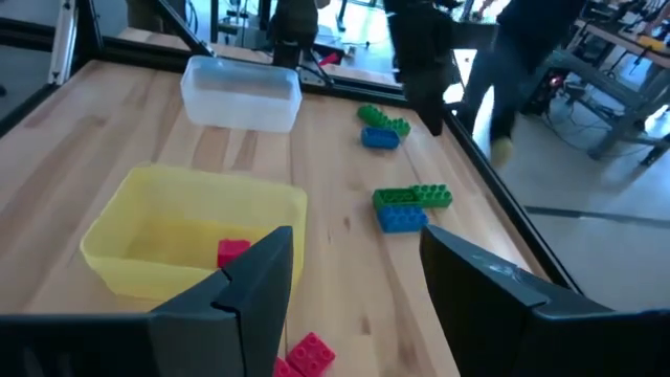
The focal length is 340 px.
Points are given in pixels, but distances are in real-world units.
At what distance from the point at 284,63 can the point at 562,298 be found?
27.23 inches

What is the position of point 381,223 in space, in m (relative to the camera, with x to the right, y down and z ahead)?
(0.065, 0.049, 0.462)

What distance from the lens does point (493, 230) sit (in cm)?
51.0

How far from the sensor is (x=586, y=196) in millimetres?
2336

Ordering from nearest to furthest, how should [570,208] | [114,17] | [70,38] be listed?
[70,38] < [114,17] < [570,208]

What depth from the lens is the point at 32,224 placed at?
350 millimetres

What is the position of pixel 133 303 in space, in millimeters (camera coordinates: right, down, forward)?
(-184, 107, 313)

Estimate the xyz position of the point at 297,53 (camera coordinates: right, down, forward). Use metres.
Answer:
(-0.071, -0.267, 0.688)

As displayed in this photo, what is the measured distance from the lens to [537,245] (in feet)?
1.607

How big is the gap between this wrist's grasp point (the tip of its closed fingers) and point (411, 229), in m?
0.373

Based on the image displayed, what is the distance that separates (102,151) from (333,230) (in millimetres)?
327

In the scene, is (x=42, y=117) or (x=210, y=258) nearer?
(x=210, y=258)

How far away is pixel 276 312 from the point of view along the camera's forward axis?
82 mm

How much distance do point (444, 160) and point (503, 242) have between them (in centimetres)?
19.5

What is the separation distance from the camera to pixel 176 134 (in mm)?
520

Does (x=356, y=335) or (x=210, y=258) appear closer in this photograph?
(x=356, y=335)

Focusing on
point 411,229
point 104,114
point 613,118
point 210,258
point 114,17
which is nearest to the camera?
point 210,258

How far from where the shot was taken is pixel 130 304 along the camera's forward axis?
31.2cm

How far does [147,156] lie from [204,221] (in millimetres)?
147

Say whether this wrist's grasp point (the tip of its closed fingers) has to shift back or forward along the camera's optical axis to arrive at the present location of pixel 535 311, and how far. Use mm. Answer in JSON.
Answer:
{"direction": "back", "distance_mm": 49}

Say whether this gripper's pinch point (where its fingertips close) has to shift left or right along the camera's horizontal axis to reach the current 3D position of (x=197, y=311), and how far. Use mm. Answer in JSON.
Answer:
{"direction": "left", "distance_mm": 34}

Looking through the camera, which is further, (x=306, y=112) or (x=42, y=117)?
(x=306, y=112)

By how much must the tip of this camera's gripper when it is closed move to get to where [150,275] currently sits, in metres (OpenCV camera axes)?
(-0.164, 0.056, 0.178)

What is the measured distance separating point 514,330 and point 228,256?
31.1cm

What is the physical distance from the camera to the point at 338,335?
1.102ft

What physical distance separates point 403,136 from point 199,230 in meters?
0.430

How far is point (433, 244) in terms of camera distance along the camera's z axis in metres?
0.101
